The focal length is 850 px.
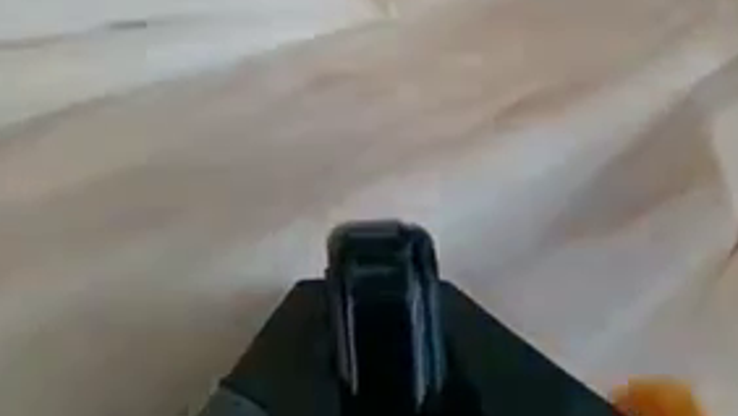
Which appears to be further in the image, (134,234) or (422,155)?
(422,155)

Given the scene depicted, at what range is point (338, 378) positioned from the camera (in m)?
0.078

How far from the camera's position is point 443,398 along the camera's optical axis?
83 millimetres

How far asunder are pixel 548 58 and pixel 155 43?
0.293ft

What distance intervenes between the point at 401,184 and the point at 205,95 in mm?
38

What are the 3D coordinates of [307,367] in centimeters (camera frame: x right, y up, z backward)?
(-0.6, -1.5, -7.9)

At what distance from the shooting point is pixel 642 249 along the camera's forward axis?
0.190 m

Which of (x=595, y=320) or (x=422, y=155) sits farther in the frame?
(x=595, y=320)

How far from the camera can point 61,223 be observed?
10.6cm

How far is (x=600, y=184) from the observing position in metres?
0.182

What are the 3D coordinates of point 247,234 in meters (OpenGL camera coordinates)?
(-0.018, -0.004, -0.124)

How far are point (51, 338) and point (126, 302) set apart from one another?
0.011m

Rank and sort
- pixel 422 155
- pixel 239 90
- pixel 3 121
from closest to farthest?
pixel 3 121
pixel 239 90
pixel 422 155

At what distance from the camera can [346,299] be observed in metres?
0.080

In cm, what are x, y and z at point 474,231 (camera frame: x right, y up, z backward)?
(1.9, -0.4, -15.4)

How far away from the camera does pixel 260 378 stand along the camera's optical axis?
7.7cm

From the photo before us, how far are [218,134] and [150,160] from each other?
12mm

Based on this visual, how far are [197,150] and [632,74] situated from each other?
0.387ft

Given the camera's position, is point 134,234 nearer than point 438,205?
Yes

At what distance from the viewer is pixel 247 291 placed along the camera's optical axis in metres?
0.123

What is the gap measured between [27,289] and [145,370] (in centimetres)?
1.9

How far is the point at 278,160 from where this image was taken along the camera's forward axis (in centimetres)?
12.9

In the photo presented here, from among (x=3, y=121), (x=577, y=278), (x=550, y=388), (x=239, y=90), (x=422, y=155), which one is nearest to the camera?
(x=550, y=388)
